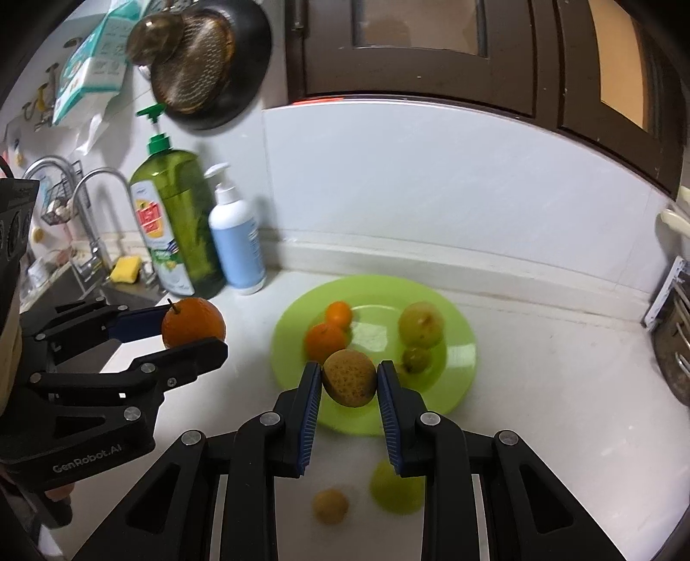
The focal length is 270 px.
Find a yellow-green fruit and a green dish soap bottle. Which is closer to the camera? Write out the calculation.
Yellow-green fruit: pixel (348, 378), depth ≈ 11.2 cm
Green dish soap bottle: pixel (171, 195), depth ≈ 25.7 cm
Comparison: 11.2 < 25.7
Closer to the camera: yellow-green fruit
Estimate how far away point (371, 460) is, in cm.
19.3
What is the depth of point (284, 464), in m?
0.062
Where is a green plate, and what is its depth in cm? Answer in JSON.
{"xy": [377, 300], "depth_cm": 33.9}
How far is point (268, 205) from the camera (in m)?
0.370
